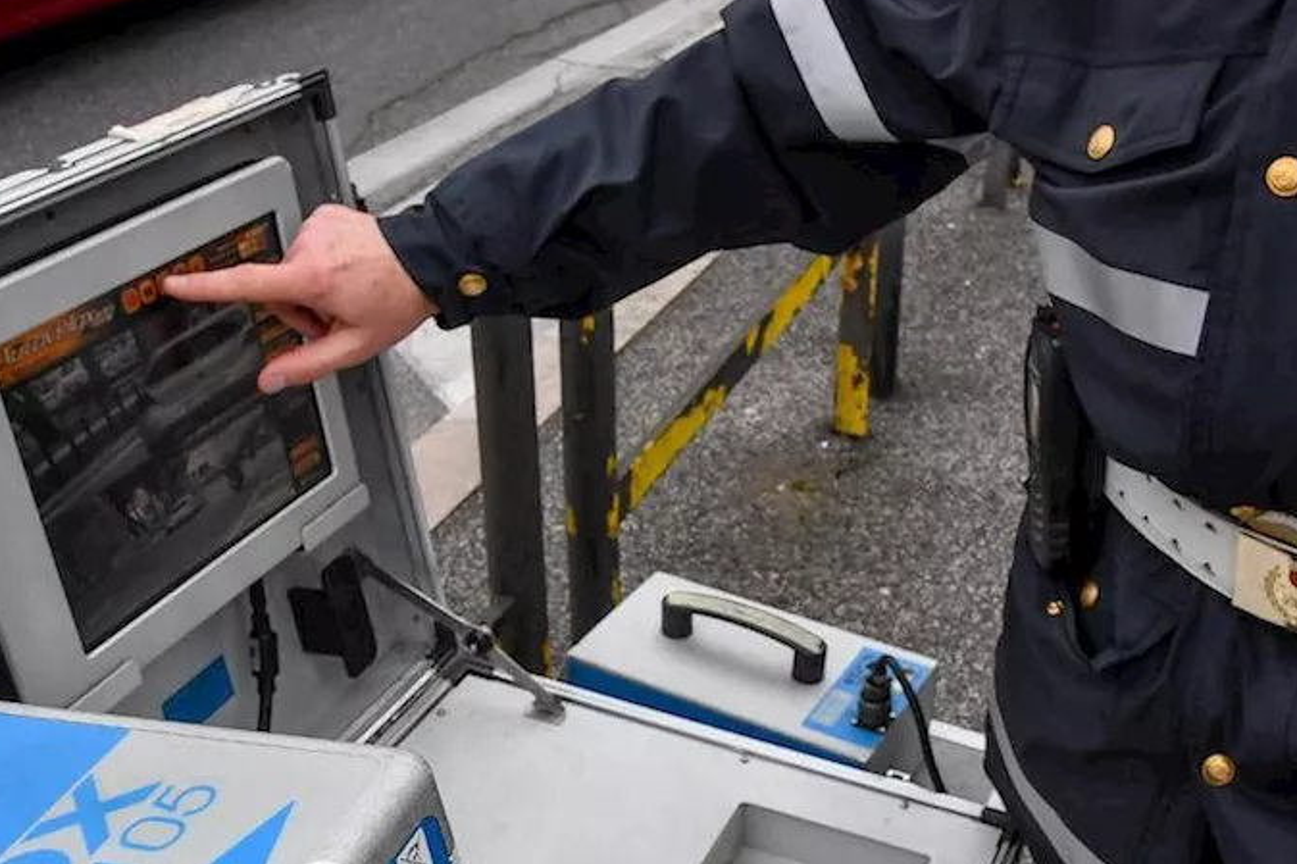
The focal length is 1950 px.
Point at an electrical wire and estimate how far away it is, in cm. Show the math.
Pixel: (264, 653)
Edge pixels: (258, 584), (270, 728)
Size in pixels = sqrt((270 - 258)**2 + (728 - 584)**2) = 144 px
Actual size ~ 10.2 cm
Depth = focal length * actual size / size in pixels = 1950 * 10.2 / 144 = 138.1 cm
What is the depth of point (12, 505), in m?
1.09
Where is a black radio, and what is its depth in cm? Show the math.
Pixel: (1057, 453)
Edge pixels: (1042, 303), (1067, 576)
Size in pixels = sqrt((1067 - 1042)**2 + (576 - 303)**2) = 274 px
Actual size ~ 17.9 cm
Depth = focal length * actual size / size in pixels = 1950 * 17.9 / 274 = 127.4 cm
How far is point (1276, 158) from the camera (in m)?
1.04
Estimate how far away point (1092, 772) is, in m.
1.27
